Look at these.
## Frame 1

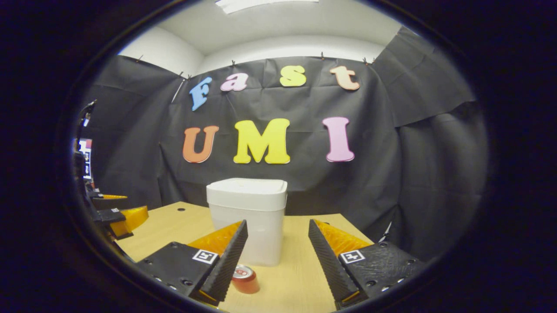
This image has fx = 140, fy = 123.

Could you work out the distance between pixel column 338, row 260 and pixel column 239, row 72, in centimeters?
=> roughly 132.9 centimetres
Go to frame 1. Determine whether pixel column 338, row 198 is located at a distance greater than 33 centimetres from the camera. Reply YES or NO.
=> YES
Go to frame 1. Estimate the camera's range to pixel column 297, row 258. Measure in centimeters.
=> roughly 36.6 centimetres
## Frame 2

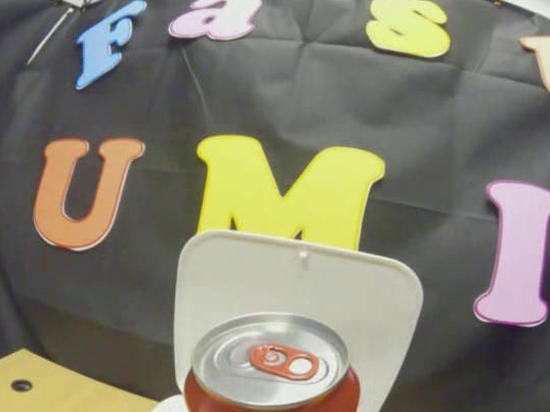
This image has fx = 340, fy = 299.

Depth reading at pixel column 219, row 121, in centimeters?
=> roughly 65.5 centimetres
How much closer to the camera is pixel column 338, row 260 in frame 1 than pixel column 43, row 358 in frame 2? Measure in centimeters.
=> 57.3 centimetres
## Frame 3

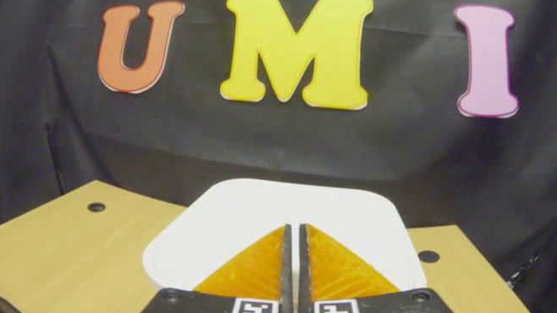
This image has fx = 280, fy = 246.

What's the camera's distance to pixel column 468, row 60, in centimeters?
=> roughly 45.9 centimetres
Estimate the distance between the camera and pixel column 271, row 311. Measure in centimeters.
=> roughly 8.3 centimetres
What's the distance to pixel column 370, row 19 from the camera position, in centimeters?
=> roughly 50.9 centimetres
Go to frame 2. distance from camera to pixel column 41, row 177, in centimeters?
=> roughly 70.2 centimetres
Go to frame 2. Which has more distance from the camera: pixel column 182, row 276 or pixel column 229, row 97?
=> pixel column 229, row 97
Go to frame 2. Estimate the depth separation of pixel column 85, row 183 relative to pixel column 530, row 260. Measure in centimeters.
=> roughly 22.5 centimetres
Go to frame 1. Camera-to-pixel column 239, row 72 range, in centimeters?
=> roughly 91.8 centimetres
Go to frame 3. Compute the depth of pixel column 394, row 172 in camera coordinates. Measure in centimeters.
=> roughly 59.6 centimetres
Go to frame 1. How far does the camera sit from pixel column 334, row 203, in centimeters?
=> roughly 75.7 centimetres
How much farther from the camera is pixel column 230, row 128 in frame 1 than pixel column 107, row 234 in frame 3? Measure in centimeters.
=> 32.2 centimetres
